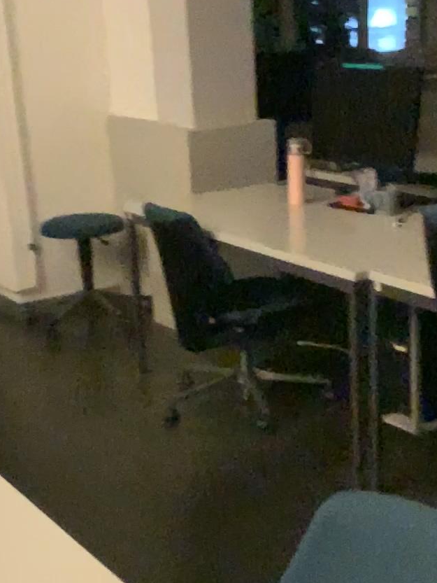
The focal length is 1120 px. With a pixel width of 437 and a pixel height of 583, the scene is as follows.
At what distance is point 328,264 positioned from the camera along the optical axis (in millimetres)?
3434

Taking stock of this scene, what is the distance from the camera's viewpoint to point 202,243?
167 inches

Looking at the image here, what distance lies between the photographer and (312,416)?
13.8ft

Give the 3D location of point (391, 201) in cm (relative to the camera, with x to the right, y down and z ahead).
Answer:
(67, -35, 442)

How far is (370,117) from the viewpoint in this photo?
4.24 metres

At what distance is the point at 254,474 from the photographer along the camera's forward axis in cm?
368

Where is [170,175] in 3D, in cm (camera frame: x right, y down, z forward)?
(-21, -51, 502)

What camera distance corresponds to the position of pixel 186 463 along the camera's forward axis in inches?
149

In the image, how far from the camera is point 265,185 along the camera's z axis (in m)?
4.80

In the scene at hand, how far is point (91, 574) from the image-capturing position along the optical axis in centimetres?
158

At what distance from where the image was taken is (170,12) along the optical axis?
16.4 feet

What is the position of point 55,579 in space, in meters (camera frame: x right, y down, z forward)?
(-0.23, 0.41, 1.58)
